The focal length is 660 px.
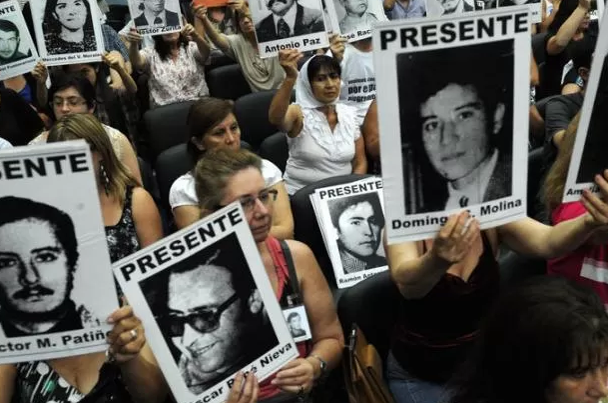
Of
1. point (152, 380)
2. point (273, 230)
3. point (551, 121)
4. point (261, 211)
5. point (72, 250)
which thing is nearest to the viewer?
point (72, 250)

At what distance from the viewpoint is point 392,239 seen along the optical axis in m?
1.57

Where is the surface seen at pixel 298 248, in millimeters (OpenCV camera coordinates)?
(-18, 164, 2311)

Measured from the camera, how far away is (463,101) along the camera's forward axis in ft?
4.78

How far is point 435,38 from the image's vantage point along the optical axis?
1369 millimetres

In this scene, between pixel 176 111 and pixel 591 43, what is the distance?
2.79 m

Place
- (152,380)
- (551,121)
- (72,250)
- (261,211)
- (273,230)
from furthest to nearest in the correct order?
(551,121), (273,230), (261,211), (152,380), (72,250)

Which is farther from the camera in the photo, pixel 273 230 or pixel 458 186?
pixel 273 230

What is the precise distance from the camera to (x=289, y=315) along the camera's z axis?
217 centimetres

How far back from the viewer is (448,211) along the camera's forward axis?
1.56 meters

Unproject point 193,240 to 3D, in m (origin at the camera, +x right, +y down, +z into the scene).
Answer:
(-0.26, 0.09, 1.56)

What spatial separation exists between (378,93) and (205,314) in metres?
0.68

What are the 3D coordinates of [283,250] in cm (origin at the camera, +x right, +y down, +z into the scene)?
(-7, 17, 227)

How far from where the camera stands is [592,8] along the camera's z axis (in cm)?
634

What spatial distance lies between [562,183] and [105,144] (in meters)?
1.75

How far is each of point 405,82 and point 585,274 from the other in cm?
115

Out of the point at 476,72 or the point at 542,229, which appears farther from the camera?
the point at 542,229

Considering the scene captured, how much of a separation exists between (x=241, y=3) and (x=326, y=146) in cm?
157

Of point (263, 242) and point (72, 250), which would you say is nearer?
point (72, 250)

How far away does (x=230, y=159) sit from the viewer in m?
2.28

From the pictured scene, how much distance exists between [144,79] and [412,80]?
177 inches

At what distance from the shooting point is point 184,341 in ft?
5.33

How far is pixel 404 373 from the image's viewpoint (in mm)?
2193
